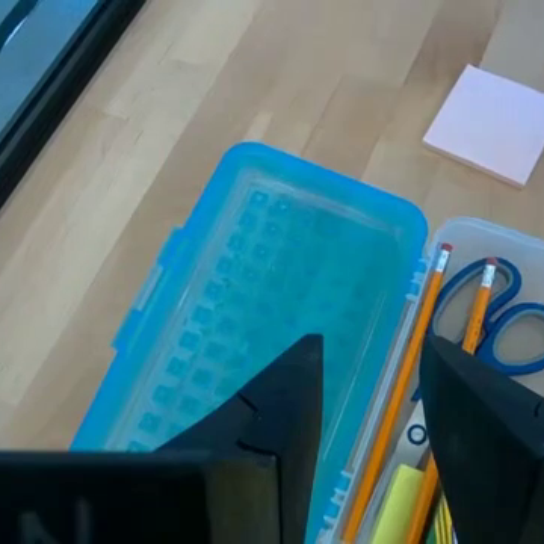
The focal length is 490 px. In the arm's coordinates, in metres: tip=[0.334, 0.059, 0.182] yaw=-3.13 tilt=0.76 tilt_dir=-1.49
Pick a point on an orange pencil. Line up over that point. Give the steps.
Orange pencil: at (374, 463)
Going straight down, the gripper lands at: (368, 440)
Gap right in the image: about 0.002 m
Gap up in the image: about -0.012 m
Image right, in the arm's axes = (cos(yaw), sin(yaw)) = (cos(-3.13), sin(-3.13)) = (-1.000, -0.012)
Image up, in the arm's axes = (-sin(yaw), cos(yaw)) = (0.012, -1.000)
Move = gap right * image right + gap up * image up = 0.002 * (-1.000, -0.012) + (-0.012) * (0.012, -1.000) = (-0.002, 0.012) m
Goal = tip + move = (0.334, 0.059) + (-0.002, 0.012) = (0.332, 0.071) m
Distance to move = sqrt((-0.002)^2 + 0.012^2) = 0.012 m
Lined up already (within 0.02 m)? 0.012 < 0.02, so yes
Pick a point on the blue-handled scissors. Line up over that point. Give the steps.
Blue-handled scissors: at (500, 319)
Going straight down, the gripper lands at: (368, 440)
Gap right in the image: about 0.080 m
Gap up in the image: about 0.068 m
Image right, in the arm's axes = (cos(yaw), sin(yaw)) = (cos(-3.13), sin(-3.13)) = (-1.000, -0.012)
Image up, in the arm's axes = (-sin(yaw), cos(yaw)) = (0.012, -1.000)
Move = gap right * image right + gap up * image up = 0.080 * (-1.000, -0.012) + 0.068 * (0.012, -1.000) = (-0.079, -0.069) m
Goal = tip + move = (0.334, 0.059) + (-0.079, -0.069) = (0.255, -0.010) m
Distance to move = sqrt((-0.079)^2 + (-0.069)^2) = 0.105 m
Lined up already (within 0.02 m)? 0.105 >= 0.02, so no
